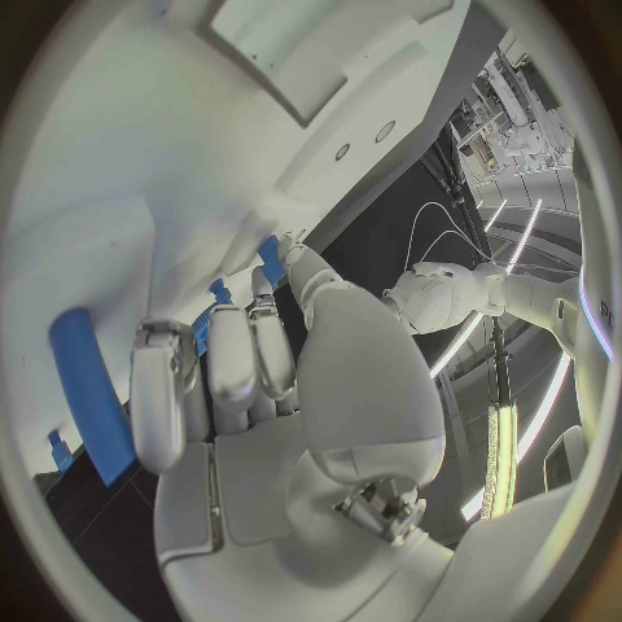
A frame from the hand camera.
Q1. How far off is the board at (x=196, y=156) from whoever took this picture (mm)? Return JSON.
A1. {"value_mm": 44}

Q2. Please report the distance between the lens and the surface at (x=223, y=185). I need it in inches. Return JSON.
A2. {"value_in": 2.6}

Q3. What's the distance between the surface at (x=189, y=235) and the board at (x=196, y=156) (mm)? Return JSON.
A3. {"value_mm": 36}

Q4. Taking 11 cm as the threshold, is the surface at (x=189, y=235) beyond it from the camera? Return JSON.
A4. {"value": false}

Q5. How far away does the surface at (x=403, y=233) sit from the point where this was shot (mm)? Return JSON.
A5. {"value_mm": 564}

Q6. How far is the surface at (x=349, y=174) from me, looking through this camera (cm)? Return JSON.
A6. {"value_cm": 15.1}

